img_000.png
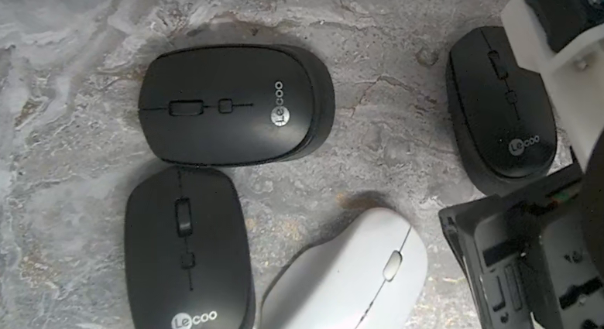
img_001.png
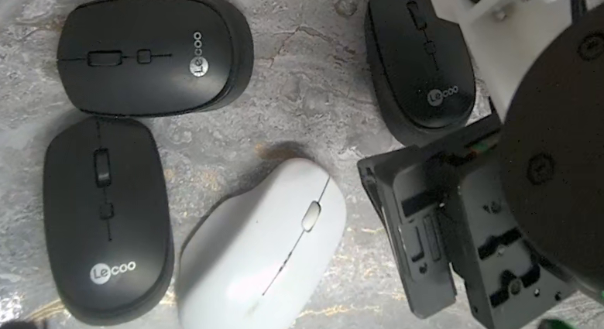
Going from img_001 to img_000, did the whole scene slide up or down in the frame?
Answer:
down
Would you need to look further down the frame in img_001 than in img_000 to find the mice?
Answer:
no
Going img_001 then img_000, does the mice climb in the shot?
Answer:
no
